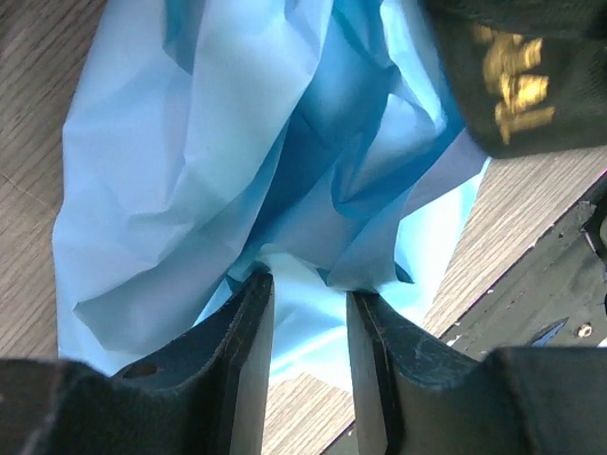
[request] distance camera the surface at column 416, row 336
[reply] That's 9.0 centimetres.
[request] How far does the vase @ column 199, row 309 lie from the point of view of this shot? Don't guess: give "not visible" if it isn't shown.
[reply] not visible
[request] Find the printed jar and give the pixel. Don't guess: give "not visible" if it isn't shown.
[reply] not visible
